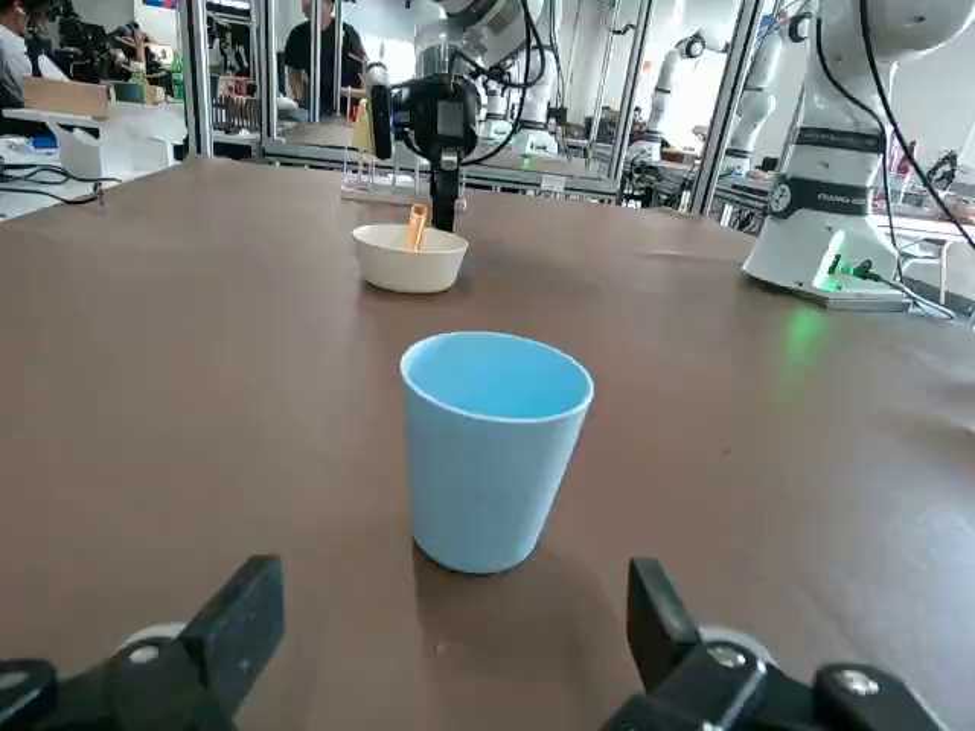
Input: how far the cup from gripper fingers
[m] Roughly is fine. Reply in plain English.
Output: Around 0.06 m, I'd say.
